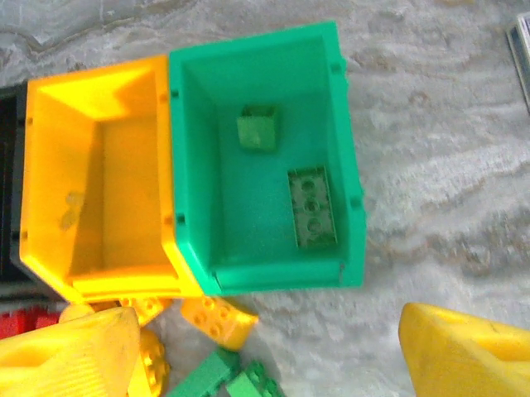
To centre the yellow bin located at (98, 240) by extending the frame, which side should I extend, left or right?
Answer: left
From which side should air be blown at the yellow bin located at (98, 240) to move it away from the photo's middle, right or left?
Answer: right
